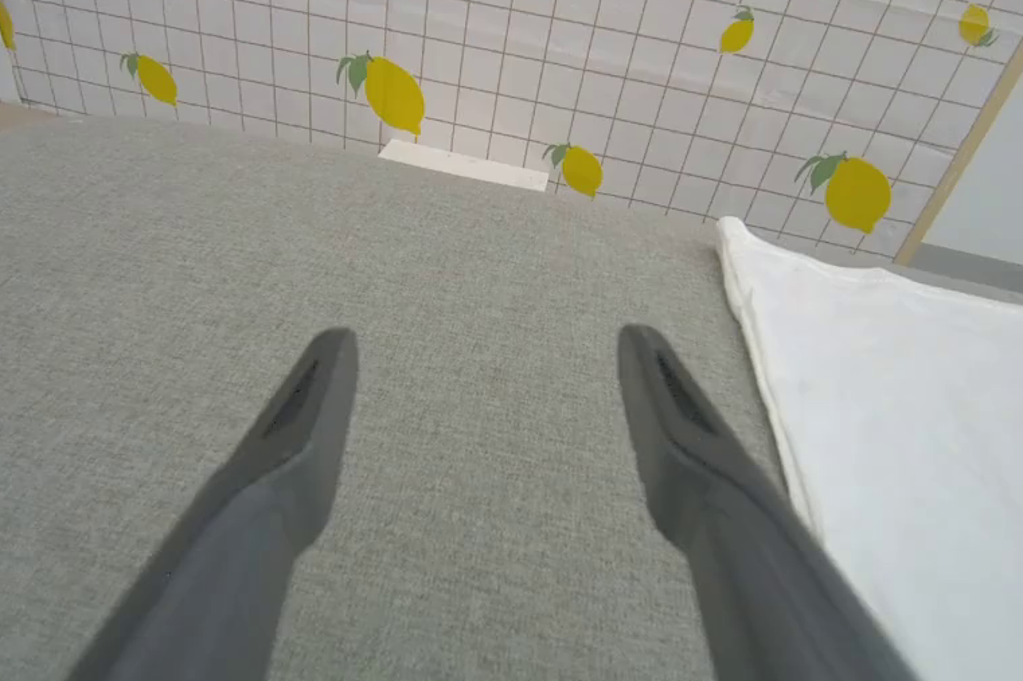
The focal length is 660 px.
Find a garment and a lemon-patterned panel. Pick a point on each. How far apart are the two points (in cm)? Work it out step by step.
Garment: at (1014, 473), depth ≈ 22.1 cm
Lemon-patterned panel: at (545, 4), depth ≈ 76.5 cm
Gap across the image ≈ 41.7 cm
Depth gap = 76.5 - 22.1 = 54.4 cm
Total distance = √(gap across the image² + depth gap²) = √(41.7² + 54.4²) = 68.5 cm
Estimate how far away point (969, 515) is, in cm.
20.4
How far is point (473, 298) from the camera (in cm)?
27.0
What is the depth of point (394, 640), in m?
0.157
